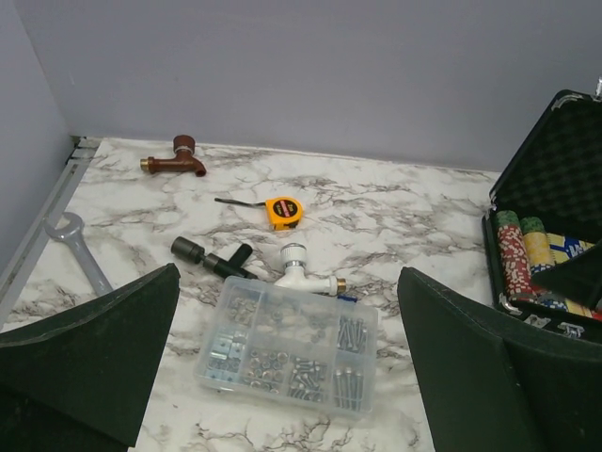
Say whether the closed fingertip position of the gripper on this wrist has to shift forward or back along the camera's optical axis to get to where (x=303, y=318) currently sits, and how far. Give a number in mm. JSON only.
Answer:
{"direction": "forward", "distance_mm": 306}

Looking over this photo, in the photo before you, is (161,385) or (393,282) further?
(393,282)

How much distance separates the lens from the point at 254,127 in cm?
69.3

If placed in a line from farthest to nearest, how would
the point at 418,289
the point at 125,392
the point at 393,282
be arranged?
the point at 393,282
the point at 418,289
the point at 125,392

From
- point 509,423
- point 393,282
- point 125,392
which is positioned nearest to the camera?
point 509,423

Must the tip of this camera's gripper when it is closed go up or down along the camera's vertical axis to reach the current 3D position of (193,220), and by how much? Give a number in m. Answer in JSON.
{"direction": "up", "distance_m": 0.034}

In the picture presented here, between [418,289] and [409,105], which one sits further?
[409,105]

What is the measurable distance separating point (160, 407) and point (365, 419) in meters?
0.23

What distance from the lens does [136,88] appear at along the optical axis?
2.054 ft

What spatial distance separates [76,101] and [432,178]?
26.45 inches

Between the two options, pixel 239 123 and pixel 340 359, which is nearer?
pixel 340 359

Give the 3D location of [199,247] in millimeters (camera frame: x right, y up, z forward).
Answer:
(-147, -23, 521)

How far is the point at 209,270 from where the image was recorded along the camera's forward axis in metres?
0.52

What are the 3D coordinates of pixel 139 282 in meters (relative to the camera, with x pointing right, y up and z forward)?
(-0.054, -0.017, 0.122)

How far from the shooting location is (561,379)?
5.7cm

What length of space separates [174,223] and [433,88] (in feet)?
1.61

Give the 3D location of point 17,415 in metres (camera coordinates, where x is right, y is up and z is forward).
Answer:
(-0.052, -0.034, 0.067)

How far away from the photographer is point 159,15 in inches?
21.19

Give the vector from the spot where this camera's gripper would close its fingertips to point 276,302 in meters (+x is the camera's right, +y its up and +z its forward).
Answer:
(-0.028, -0.071, 0.312)

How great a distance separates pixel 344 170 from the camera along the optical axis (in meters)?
0.71

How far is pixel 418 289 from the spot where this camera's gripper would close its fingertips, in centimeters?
5.1

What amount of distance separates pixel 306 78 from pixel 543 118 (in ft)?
1.21

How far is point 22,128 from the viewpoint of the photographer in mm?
550

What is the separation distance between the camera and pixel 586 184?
0.59 metres

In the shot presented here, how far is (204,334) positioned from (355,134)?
18.05 inches

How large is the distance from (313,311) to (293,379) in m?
0.08

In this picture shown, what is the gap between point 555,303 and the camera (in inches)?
20.31
